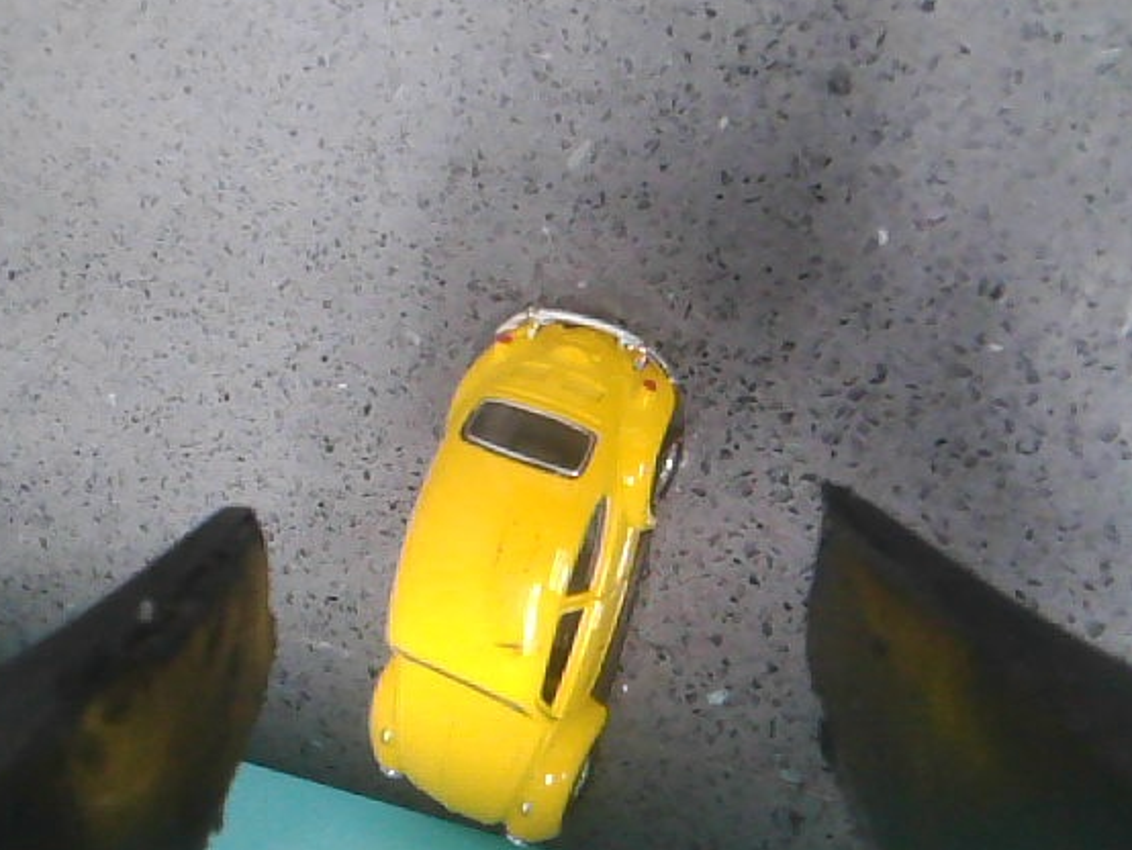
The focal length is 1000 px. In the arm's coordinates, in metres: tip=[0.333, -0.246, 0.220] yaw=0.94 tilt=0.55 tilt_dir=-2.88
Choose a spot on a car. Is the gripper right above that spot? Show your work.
Car: at (558, 454)
Spot straight below the gripper: (727, 496)
Offset right in the picture ≈ -0.025 m
Offset up in the picture ≈ 0.010 m
Picture right, in the arm's axes = (cos(yaw), sin(yaw)) = (cos(0.94), sin(0.94)) = (0.590, 0.808)
Picture up, in the arm's axes = (-sin(yaw), cos(yaw)) = (-0.808, 0.590)
Move = offset right * picture right + offset up * picture up = -0.025 * (0.590, 0.808) + 0.010 * (-0.808, 0.590) = (-0.023, -0.014) m
Goal = tip + move = (0.333, -0.246) + (-0.023, -0.014) = (0.310, -0.260) m
Distance to move = sqrt((-0.023)^2 + (-0.014)^2) = 0.027 m
Lined up (within 0.02 m)? 0.027 >= 0.02, so no
